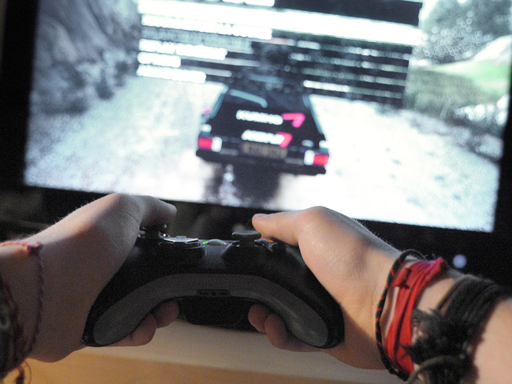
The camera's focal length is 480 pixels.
Q1. Say how far the black game controller at column 215, row 286 is from the string friendship bracelet at column 406, row 308. Use cm. Digits only.
A1. 10.9

